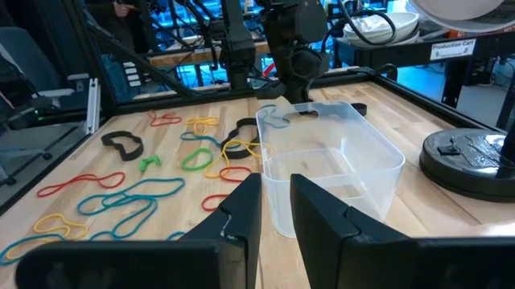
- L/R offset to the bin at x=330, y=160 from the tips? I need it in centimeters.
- right by 10.2 centimeters
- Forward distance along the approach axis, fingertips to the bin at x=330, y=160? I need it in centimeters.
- 27.1 centimeters
